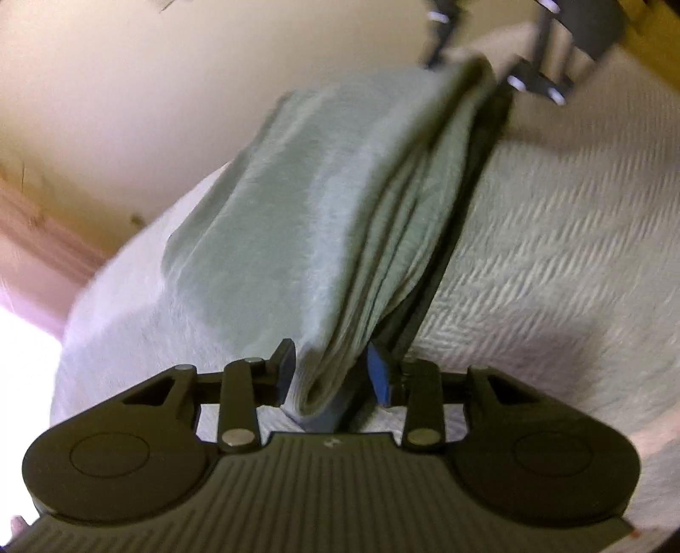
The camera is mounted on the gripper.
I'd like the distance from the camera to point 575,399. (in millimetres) 130 mm
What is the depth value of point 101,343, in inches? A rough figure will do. 18 in
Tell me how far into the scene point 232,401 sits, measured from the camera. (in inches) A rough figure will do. 3 in
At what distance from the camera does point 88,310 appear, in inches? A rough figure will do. 23 in
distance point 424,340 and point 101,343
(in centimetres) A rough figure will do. 57 cm
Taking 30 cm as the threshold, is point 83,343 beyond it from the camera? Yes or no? yes
